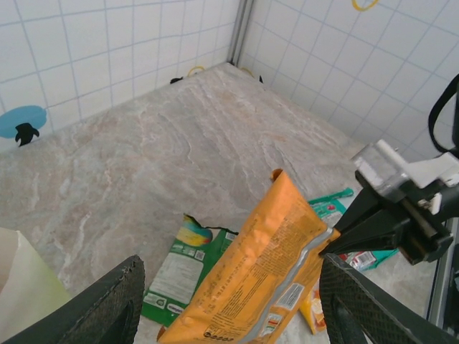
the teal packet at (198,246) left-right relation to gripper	left
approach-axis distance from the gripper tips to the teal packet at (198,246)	25 centimeters
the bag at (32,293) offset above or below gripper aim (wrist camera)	down 5 centimeters
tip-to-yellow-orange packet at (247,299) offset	right 1 centimeter; down 12 centimeters; forward 9 centimeters
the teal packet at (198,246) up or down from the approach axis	down
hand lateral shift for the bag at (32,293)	left 10 centimeters
